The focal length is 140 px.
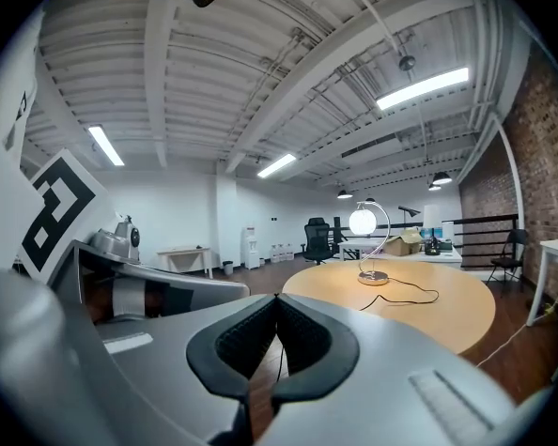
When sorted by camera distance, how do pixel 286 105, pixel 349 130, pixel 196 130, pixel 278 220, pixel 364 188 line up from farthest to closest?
pixel 364 188 → pixel 278 220 → pixel 349 130 → pixel 196 130 → pixel 286 105

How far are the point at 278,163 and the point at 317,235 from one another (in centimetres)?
164.7

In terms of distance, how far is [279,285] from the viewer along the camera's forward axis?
2437 mm

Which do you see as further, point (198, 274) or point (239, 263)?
point (239, 263)

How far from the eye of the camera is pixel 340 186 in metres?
5.973

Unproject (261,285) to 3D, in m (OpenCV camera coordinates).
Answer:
(-0.317, 1.157, 2.460)

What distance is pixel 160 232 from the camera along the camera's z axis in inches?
107.56

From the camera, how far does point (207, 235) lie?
3390 millimetres

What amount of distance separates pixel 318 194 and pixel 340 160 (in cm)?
193.5

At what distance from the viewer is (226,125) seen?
2208 millimetres

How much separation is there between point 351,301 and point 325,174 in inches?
206.82

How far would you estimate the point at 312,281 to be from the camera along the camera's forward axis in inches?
28.41

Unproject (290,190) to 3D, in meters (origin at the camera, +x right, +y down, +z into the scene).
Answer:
(0.417, -1.168, 4.945)

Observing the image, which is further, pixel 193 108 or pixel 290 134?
pixel 290 134

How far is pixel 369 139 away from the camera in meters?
2.275

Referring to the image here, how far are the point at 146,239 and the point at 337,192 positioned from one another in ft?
23.722

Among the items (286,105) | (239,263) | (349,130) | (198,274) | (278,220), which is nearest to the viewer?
(286,105)

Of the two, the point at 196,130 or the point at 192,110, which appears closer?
the point at 192,110

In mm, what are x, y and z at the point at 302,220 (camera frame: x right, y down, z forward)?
(839, -104, 5120)

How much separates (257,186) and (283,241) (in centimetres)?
195.2

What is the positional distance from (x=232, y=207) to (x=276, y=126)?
2198 millimetres

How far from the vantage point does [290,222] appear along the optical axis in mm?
4848

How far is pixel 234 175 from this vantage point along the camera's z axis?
11.913 feet
